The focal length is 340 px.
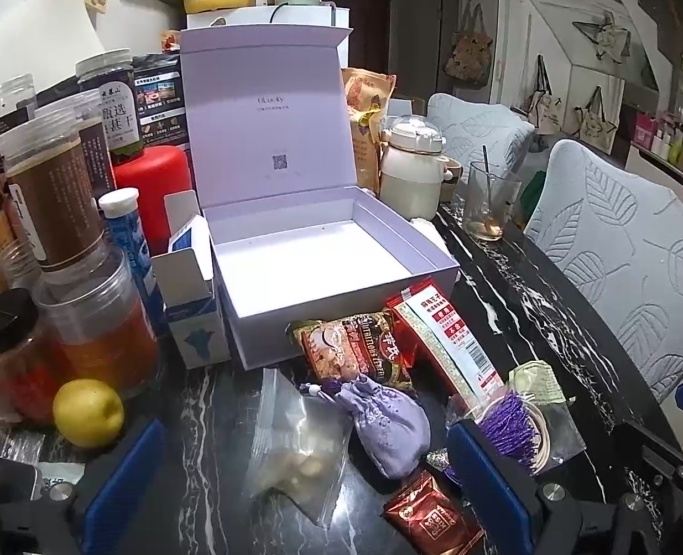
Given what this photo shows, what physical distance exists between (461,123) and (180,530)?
100.8 cm

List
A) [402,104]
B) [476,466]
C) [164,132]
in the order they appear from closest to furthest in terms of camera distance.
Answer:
[476,466] → [164,132] → [402,104]

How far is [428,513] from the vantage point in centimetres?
17.3

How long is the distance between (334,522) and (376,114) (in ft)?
1.579

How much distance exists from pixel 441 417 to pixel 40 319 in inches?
12.72

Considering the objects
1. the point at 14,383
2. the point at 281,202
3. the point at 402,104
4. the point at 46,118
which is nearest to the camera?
the point at 46,118

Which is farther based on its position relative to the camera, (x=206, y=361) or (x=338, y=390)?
(x=206, y=361)

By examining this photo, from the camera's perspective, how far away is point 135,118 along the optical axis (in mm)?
259

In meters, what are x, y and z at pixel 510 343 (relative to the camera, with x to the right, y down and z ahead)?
(0.181, 0.064, 0.325)

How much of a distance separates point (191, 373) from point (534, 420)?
0.955ft

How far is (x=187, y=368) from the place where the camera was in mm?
262

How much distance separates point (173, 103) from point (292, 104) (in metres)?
0.156

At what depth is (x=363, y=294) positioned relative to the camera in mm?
283

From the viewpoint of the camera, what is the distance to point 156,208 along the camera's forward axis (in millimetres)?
280

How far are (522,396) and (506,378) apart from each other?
0.036 m

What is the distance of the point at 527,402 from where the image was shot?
0.759ft

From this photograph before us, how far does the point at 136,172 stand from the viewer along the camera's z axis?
0.260 metres

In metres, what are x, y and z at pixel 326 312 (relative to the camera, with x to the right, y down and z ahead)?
(-0.012, 0.029, 0.276)

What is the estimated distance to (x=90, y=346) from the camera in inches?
7.48

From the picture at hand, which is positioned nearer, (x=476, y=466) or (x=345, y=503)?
(x=476, y=466)

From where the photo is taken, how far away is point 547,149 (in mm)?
1873

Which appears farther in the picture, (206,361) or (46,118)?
(206,361)

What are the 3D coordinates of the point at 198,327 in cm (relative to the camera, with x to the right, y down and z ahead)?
(-11.1, 3.8, 24.4)
